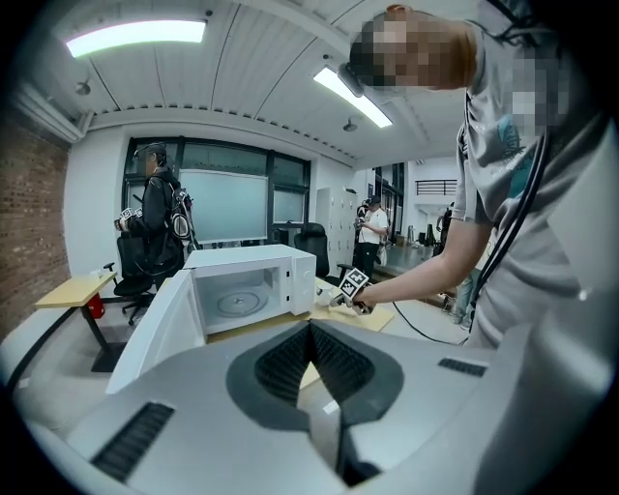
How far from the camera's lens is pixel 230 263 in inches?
16.35

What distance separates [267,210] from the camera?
9.444 ft

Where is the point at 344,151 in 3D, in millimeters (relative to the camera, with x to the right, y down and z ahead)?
(849, -2375, 3129)

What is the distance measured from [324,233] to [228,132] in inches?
91.99

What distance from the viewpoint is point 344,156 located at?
3.289m

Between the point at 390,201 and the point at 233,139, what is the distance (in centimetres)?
559.7

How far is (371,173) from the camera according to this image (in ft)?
13.527

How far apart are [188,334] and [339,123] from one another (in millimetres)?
3159

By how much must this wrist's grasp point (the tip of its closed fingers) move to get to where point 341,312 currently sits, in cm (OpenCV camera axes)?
(14.0, 25.0, 52.7)

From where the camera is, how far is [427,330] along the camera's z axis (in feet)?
4.673

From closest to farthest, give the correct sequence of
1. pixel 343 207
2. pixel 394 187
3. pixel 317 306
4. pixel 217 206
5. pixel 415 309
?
pixel 317 306, pixel 415 309, pixel 217 206, pixel 343 207, pixel 394 187

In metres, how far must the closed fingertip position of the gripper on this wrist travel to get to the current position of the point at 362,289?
0.410

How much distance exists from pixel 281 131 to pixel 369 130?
1.662 metres

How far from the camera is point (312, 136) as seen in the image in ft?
8.480

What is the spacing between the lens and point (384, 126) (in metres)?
1.531

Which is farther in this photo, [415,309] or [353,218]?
[353,218]

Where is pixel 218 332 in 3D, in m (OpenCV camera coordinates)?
(-0.328, 0.301, 0.424)

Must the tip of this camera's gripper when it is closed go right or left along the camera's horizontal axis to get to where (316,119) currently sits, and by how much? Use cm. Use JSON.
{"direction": "right", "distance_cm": 10.6}

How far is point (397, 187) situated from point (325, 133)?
4.406m

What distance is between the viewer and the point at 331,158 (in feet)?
10.373

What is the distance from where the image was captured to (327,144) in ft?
9.491

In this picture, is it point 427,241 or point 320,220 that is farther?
point 427,241

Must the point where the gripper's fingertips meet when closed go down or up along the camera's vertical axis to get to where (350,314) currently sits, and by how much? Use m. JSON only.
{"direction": "down", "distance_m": 0.255}

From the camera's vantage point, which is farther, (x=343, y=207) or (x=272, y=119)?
(x=343, y=207)

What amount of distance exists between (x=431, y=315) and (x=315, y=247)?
2.030 meters

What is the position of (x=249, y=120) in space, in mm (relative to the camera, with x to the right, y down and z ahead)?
(-1053, -2207, 1917)

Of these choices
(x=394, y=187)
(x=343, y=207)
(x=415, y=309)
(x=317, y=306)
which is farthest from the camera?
(x=394, y=187)
